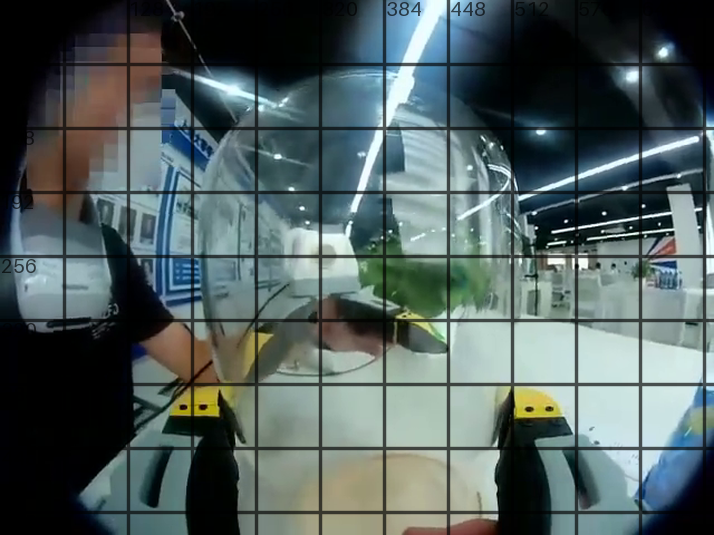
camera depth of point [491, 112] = 7ft
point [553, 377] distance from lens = 1ft
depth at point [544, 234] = 14ft
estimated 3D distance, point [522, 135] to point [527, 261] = 7ft
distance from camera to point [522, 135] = 7ft
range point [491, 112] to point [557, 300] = 12ft
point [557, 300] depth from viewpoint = 12ft
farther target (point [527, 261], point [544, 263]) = point [544, 263]
